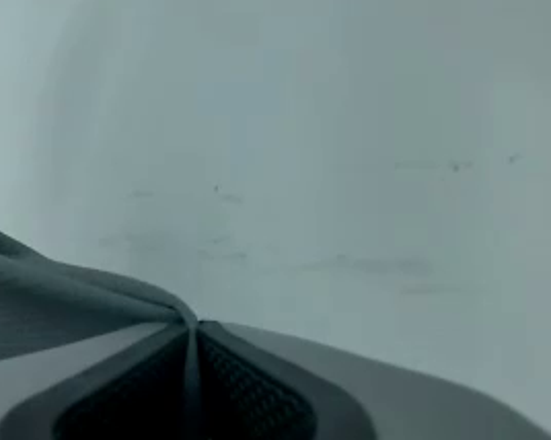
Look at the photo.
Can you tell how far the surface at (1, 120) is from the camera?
816 mm

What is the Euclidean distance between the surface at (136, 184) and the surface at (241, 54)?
211 mm

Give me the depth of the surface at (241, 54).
265 mm

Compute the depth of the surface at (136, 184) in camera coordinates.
367 mm

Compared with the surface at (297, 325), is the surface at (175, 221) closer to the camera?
No

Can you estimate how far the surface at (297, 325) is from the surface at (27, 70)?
912 mm

